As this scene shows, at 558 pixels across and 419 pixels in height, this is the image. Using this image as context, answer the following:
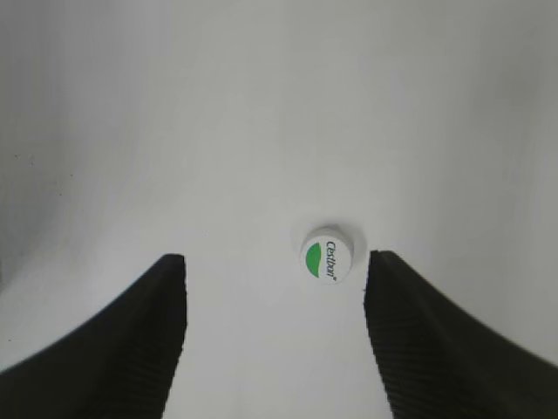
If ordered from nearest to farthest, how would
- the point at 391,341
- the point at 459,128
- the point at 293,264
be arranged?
the point at 391,341 → the point at 459,128 → the point at 293,264

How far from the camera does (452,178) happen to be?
0.227m

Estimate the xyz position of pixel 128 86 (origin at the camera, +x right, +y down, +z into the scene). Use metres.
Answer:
(-0.086, -0.060, 0.243)

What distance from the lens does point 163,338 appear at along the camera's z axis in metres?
0.099

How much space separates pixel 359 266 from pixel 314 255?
0.097ft

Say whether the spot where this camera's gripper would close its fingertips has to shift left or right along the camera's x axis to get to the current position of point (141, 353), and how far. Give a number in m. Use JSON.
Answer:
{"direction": "left", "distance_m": 0.027}

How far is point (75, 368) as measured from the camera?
0.068 meters

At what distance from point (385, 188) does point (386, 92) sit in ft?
0.169

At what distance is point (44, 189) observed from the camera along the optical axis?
0.267 meters

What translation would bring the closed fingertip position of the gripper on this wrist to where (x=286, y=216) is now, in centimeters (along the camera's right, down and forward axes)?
(0.4, -1.2, 12.5)

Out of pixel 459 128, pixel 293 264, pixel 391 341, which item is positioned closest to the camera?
pixel 391 341

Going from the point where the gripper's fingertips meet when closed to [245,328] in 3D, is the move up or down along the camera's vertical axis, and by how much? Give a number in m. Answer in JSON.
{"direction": "down", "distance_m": 0.058}

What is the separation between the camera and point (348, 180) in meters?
0.236

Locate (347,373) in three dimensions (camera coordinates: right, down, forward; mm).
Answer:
(40, 109, 263)

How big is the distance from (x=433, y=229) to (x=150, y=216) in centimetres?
16.5

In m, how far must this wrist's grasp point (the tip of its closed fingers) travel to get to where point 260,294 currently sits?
0.144

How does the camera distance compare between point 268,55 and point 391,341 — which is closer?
point 391,341

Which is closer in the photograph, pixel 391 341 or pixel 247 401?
pixel 391 341

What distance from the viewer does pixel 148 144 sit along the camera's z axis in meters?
0.249

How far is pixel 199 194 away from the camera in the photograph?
0.252 meters

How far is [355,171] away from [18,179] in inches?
8.13

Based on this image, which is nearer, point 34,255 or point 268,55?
point 268,55

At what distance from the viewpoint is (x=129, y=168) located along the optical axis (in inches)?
10.03

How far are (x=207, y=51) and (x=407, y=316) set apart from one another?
0.188 metres

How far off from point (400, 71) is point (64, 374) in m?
0.201

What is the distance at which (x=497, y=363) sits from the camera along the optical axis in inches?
2.70

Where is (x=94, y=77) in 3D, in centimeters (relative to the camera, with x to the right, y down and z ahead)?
(-10.6, -6.6, 24.5)
